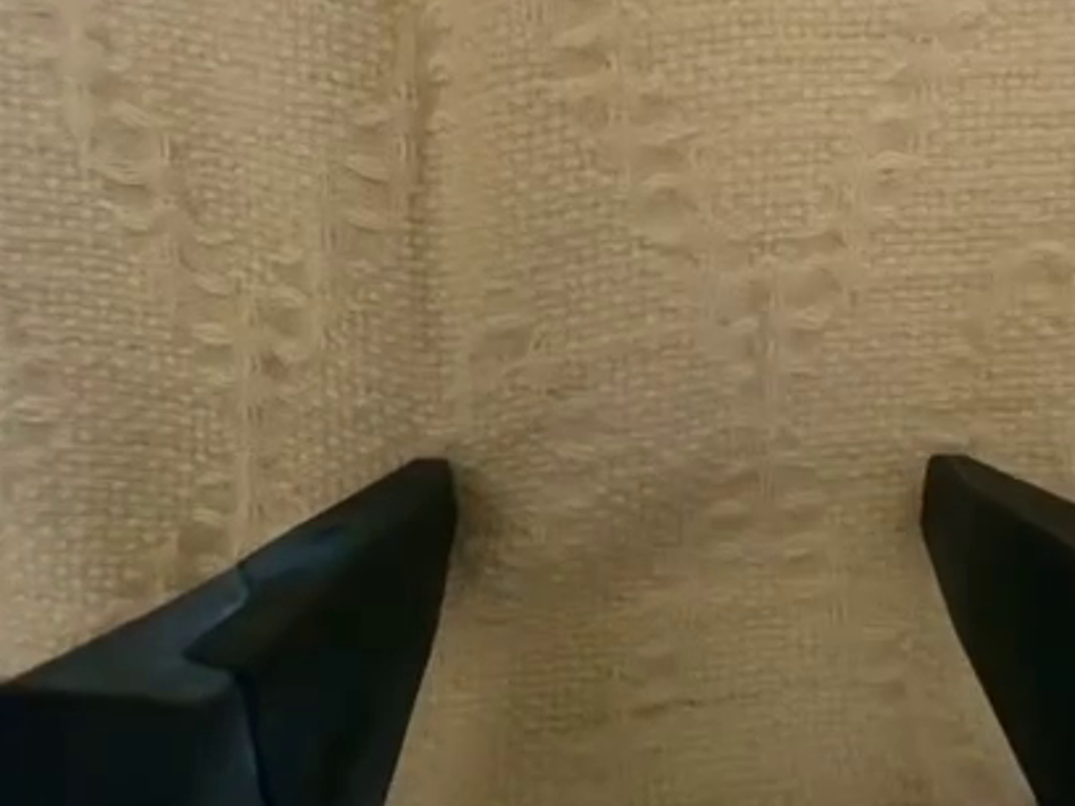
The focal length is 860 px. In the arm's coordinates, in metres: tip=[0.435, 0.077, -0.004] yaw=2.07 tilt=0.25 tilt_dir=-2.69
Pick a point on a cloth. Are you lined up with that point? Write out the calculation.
Cloth: at (681, 201)
Going straight down, the gripper lands at: (695, 512)
Offset right in the picture ≈ -0.002 m
Offset up in the picture ≈ 0.039 m
Picture right, in the arm's axes = (cos(yaw), sin(yaw)) = (cos(2.07), sin(2.07)) = (-0.479, 0.878)
Picture up, in the arm's axes = (-sin(yaw), cos(yaw)) = (-0.878, -0.479)
Move = offset right × picture right + offset up × picture up = -0.002 × (-0.479, 0.878) + 0.039 × (-0.878, -0.479) = (-0.033, -0.020) m
Target = tip + move = (0.435, 0.077) + (-0.033, -0.020) = (0.402, 0.057) m
Distance to move = √((-0.033)² + (-0.020)²) = 0.039 m
Lined up (within 0.02 m)? 0.039 ≥ 0.02, so no
